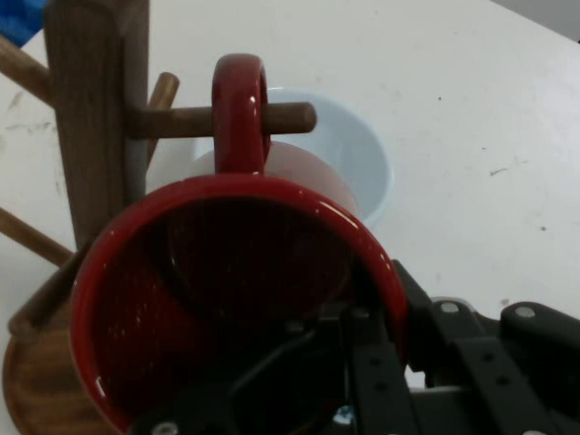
The point at x=415, y=159 nearer to the lens than the point at x=155, y=337? Answer yes or no.
=> No.
The point at x=141, y=296 nearer to the lens than the point at x=346, y=14? Answer yes or no.
=> Yes.
The point at x=468, y=12 nearer to the lens than the point at x=61, y=328? Answer yes or no.
=> No.
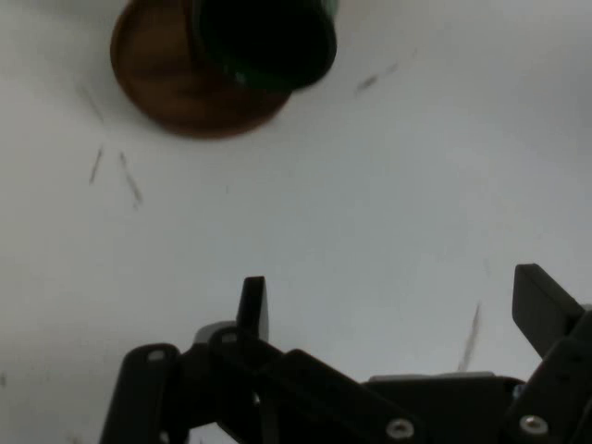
The green mug near x=269, y=42 nearer to the lens than the point at x=536, y=14? Answer yes or no.
=> Yes.
The point at x=67, y=307 nearer to the lens than the point at x=521, y=22? Answer yes or no.
=> Yes.
The point at x=4, y=281 nearer to the lens than the point at x=395, y=68? Answer yes or no.
=> Yes.
